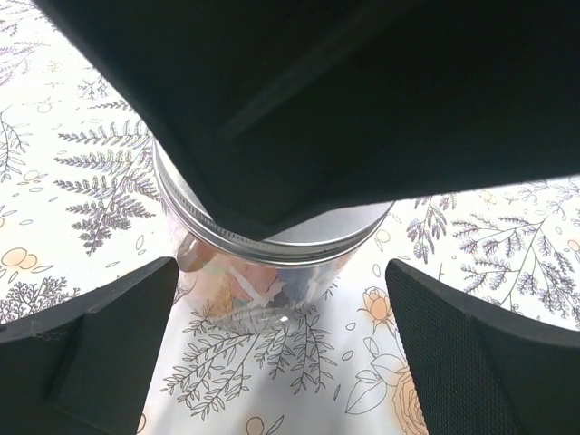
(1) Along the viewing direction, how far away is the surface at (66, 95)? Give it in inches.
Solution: 9 inches
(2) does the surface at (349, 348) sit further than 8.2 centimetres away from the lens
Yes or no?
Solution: yes
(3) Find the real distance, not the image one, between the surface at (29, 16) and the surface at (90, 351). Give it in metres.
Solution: 0.31 metres
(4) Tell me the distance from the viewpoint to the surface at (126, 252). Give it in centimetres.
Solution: 19 centimetres
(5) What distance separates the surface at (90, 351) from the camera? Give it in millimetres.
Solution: 84 millimetres
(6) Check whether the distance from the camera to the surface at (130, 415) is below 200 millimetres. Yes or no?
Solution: yes
